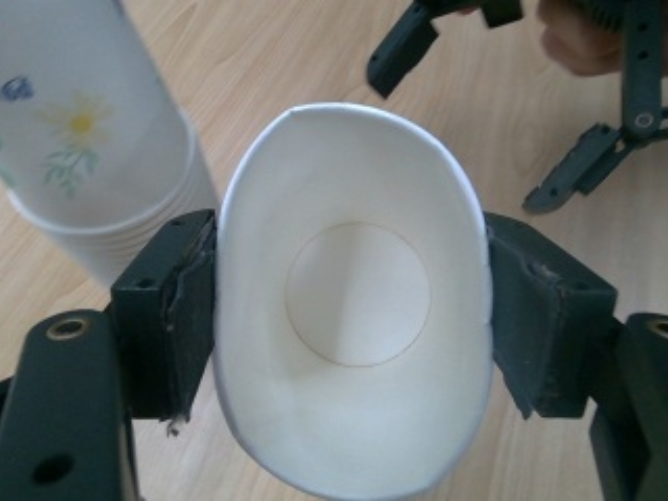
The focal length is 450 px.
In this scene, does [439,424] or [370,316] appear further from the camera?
[370,316]

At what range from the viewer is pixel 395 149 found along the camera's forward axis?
106 millimetres

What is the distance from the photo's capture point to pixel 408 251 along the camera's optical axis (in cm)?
12.9

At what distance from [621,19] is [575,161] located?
0.06 metres

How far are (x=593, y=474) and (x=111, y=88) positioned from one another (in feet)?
0.84

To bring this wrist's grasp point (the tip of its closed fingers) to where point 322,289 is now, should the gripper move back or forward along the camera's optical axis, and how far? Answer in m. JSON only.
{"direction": "forward", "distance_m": 0.022}

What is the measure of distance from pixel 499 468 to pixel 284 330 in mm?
150

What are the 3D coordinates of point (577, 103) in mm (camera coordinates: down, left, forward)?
(-104, -172, 326)

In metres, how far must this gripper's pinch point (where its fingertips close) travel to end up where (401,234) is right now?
0.02

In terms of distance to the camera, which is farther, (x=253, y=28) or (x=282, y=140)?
(x=253, y=28)

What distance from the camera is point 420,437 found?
0.10 m

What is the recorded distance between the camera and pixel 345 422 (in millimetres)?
106

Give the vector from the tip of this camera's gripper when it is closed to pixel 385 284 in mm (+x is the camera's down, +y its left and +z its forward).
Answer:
(8, -9, 20)

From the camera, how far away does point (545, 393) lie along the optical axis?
0.268 feet

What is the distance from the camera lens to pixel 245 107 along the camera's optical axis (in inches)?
12.43

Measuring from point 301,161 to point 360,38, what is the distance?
282mm

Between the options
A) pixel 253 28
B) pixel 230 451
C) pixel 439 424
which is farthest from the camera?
pixel 253 28

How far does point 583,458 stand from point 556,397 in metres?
0.17

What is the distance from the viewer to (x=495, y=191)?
0.949 ft

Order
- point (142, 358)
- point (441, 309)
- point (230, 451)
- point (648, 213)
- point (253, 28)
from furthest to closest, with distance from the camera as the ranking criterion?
1. point (253, 28)
2. point (648, 213)
3. point (230, 451)
4. point (441, 309)
5. point (142, 358)

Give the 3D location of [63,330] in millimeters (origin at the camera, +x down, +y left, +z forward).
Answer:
(13, 44, 72)

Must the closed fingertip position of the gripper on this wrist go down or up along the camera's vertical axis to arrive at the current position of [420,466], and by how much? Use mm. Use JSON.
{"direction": "down", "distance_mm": 42}

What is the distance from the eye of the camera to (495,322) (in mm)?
98

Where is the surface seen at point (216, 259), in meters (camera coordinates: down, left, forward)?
(0.002, 0.026, 0.097)

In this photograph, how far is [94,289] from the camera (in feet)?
0.82

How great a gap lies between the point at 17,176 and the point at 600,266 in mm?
286

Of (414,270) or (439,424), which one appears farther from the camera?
(414,270)
